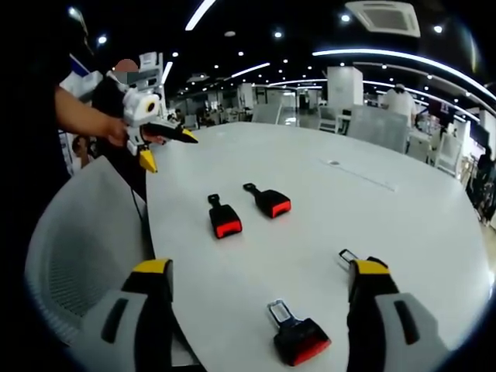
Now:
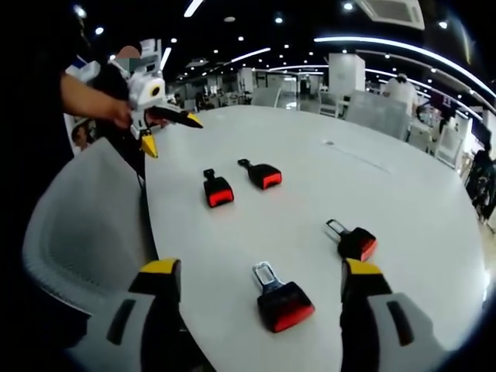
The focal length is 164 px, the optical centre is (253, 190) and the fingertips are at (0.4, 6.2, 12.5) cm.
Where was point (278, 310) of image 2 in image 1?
[295, 346]
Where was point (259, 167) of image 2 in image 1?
[266, 193]
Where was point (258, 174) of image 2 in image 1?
[266, 201]
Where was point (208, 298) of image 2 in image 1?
[223, 336]
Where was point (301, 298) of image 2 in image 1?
[317, 333]
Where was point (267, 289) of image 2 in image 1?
[284, 327]
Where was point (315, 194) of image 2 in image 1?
[325, 221]
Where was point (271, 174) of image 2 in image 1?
[280, 202]
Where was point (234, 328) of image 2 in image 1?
[251, 363]
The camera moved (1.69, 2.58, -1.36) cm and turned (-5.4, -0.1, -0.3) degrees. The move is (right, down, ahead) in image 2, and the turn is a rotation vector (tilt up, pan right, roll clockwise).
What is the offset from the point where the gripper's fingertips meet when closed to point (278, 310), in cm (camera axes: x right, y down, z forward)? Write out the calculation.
Same point in image 1: (295, 346)
Lens distortion: too large to triangulate
Estimated depth: about 12.8 cm
Right of the camera: about 2.4 cm
Down from the camera: about 11.7 cm
Offset = (right, down, depth) - fingertips = (2.4, 11.7, 12.8) - (0.4, 6.2, 12.5) = (2.0, 5.5, 0.3) cm
Between the fingers? no
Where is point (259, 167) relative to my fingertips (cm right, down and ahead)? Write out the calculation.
Same point in image 1: (266, 193)
Lens distortion: small
With the camera's turn undone = (266, 193) rotated by (5.4, 0.1, 0.3) degrees = (266, 178)
Shift in y = 178 - 167 = 11 px
Pixels from centre = 178 - 190 = -12 px
Depth = (focal length * move down - pixels from centre * move ahead) / shift = (164 * 2.58 - (-12) * (-1.36)) / 11 = (423.12 - 16.32) / 11 = 406.8 / 11 = 37.0 cm
Right of the camera = (x - centre x) * depth / focal length = (259 - 253) * 37.0 / 164 = 1.4 cm
Down from the camera = (y - centre y) * depth / focal length = (167 - 190) * 37.0 / 164 = -5.2 cm
Offset = (right, down, depth) - fingertips = (1.4, -5.2, 37.0) - (0.4, 6.2, 12.5) = (1.0, -11.4, 24.5) cm
Between the fingers? no
